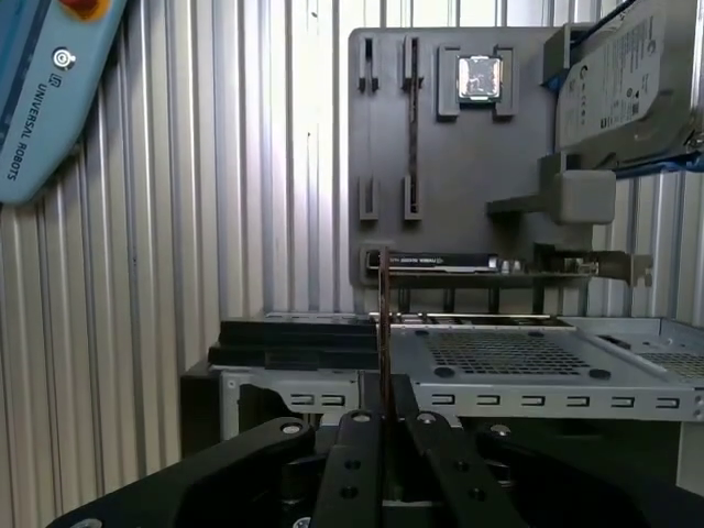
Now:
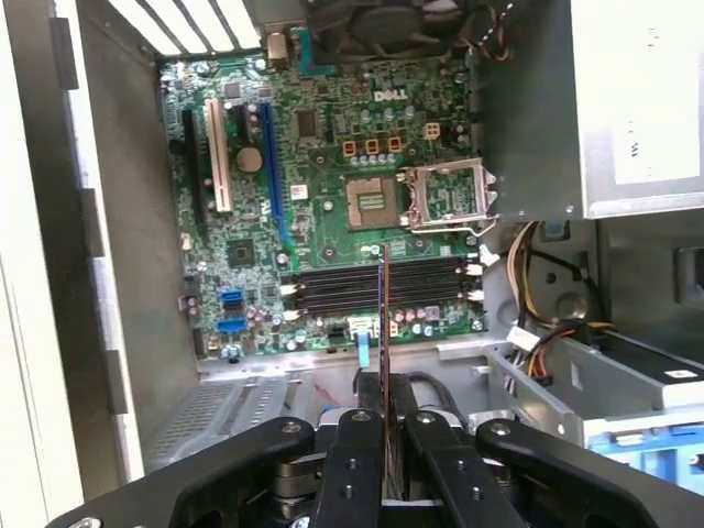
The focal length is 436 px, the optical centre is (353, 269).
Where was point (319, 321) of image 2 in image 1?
out of view
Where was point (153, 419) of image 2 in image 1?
out of view
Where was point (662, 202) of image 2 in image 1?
out of view
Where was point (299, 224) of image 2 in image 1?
hidden
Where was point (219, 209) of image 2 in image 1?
hidden
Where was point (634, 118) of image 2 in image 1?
out of view
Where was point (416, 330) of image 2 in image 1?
out of view
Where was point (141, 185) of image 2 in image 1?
hidden
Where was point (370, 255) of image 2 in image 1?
hidden
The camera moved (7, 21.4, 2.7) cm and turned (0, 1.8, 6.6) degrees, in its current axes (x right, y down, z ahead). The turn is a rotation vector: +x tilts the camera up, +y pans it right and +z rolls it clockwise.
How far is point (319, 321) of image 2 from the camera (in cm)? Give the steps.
In image 1: out of view, so can't triangulate
Estimated depth ≈ 35.3 cm
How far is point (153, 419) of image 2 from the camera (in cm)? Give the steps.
In image 1: out of view, so can't triangulate
Estimated depth ≈ 28.1 cm
